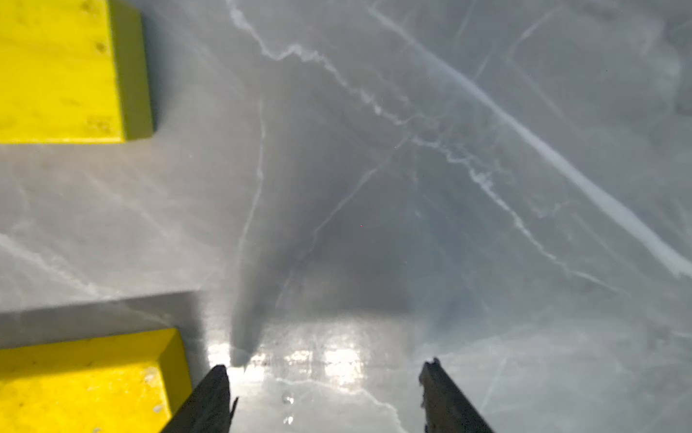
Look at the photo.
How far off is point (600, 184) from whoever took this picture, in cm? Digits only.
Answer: 9.9
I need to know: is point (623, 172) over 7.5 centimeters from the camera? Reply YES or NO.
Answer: YES
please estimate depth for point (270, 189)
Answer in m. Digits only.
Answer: 0.091
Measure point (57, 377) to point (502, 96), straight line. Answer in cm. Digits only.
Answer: 14.0
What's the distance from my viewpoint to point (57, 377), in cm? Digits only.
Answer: 8.6
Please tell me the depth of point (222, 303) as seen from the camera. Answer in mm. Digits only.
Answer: 99
